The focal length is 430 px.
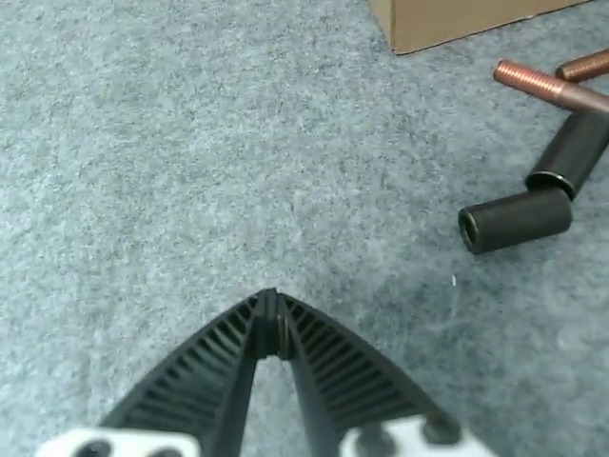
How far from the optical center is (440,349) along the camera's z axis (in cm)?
15.1

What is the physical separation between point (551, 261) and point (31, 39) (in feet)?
1.01

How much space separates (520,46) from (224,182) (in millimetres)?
152

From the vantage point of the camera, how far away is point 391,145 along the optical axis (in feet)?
0.62

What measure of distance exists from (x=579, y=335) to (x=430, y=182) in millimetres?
76

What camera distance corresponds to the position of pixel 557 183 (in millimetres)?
155

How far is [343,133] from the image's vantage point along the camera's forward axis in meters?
0.20

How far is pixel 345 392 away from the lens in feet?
0.28

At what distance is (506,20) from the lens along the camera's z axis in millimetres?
204

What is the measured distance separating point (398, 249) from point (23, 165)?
19.3cm

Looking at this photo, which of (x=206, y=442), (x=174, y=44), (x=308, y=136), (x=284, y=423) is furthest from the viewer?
(x=174, y=44)

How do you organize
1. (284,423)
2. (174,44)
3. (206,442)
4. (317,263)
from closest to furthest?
(206,442)
(284,423)
(317,263)
(174,44)

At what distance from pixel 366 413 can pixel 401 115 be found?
5.79 inches

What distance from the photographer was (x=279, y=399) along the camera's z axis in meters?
0.15

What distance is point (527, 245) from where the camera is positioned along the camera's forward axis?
161 millimetres

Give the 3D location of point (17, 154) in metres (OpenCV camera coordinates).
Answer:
(-0.150, -0.039, 0.226)

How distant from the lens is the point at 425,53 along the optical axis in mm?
208

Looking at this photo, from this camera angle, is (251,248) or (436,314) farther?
(251,248)

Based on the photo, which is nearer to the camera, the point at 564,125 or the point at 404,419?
the point at 404,419

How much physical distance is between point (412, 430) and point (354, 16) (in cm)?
21.2

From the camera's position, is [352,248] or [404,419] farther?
[352,248]

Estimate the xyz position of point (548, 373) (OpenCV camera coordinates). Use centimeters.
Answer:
(8.1, 4.8, 14.2)

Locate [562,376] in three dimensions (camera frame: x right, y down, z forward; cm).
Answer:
(8.5, 4.9, 14.2)
